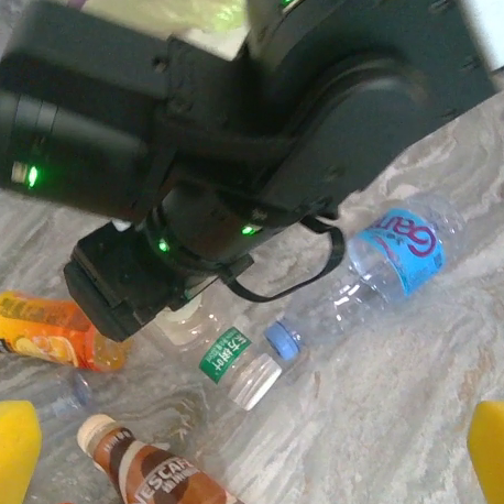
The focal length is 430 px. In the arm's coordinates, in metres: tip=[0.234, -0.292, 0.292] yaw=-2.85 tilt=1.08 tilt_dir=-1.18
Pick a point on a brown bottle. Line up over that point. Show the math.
Brown bottle: at (159, 488)
Going straight down, the gripper lands: below the picture
Error right in the picture ≈ -0.103 m
Error up in the picture ≈ 0.021 m
Picture right, in the arm's axes = (cos(yaw), sin(yaw)) = (cos(-2.85), sin(-2.85)) = (-0.958, -0.287)
Picture up, in the arm's axes = (-sin(yaw), cos(yaw)) = (0.287, -0.958)
Move = error right × picture right + error up × picture up = -0.103 × (-0.958, -0.287) + 0.021 × (0.287, -0.958) = (0.105, 0.009) m
Target = tip + move = (0.234, -0.292) + (0.105, 0.009) = (0.339, -0.283) m
Distance to move = √(0.105² + 0.009²) = 0.105 m
Already lined up (within 0.02 m)? 0.105 ≥ 0.02, so no
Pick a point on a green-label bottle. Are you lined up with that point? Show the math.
Green-label bottle: at (239, 363)
Going straight down, the gripper lands: below the picture
Error right in the picture ≈ -0.042 m
Error up in the picture ≈ 0.092 m
Picture right, in the arm's axes = (cos(yaw), sin(yaw)) = (cos(-2.85), sin(-2.85)) = (-0.958, -0.287)
Picture up, in the arm's axes = (-sin(yaw), cos(yaw)) = (0.287, -0.958)
Move = error right × picture right + error up × picture up = -0.042 × (-0.958, -0.287) + 0.092 × (0.287, -0.958) = (0.067, -0.076) m
Target = tip + move = (0.234, -0.292) + (0.067, -0.076) = (0.301, -0.368) m
Distance to move = √(0.067² + (-0.076)²) = 0.101 m
Lined up (within 0.02 m)? 0.101 ≥ 0.02, so no
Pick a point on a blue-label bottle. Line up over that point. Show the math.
Blue-label bottle: at (395, 247)
Going straight down, the gripper lands: below the picture
Error right in the picture ≈ 0.082 m
Error up in the picture ≈ 0.194 m
Picture right, in the arm's axes = (cos(yaw), sin(yaw)) = (cos(-2.85), sin(-2.85)) = (-0.958, -0.287)
Picture up, in the arm's axes = (-sin(yaw), cos(yaw)) = (0.287, -0.958)
Move = error right × picture right + error up × picture up = 0.082 × (-0.958, -0.287) + 0.194 × (0.287, -0.958) = (-0.023, -0.209) m
Target = tip + move = (0.234, -0.292) + (-0.023, -0.209) = (0.211, -0.501) m
Distance to move = √((-0.023)² + (-0.209)²) = 0.210 m
Already lined up (within 0.02 m)? 0.210 ≥ 0.02, so no
